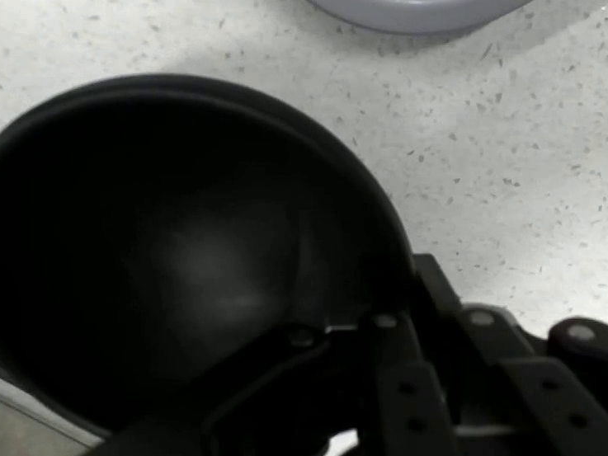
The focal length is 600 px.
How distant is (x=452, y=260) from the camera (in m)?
0.266

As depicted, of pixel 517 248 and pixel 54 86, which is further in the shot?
pixel 517 248

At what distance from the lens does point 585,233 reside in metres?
0.256

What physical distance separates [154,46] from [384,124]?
0.086m

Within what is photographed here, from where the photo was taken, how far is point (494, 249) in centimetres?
26.1

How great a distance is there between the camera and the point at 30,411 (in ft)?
0.948

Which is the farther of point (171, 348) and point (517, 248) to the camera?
point (517, 248)

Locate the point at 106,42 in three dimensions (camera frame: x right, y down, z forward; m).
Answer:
(-0.067, -0.063, 0.202)

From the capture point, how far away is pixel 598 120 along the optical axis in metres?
0.223

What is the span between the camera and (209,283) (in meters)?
0.206

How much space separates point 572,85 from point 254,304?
0.135 m

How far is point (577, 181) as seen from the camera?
0.786 ft

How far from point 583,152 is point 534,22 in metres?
0.059

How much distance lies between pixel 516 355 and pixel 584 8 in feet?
0.450

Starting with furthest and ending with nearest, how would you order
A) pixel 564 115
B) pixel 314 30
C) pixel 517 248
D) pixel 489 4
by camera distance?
pixel 517 248 → pixel 564 115 → pixel 314 30 → pixel 489 4

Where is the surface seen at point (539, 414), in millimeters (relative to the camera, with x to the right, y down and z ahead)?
(35, 27, 89)

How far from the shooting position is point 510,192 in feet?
0.797
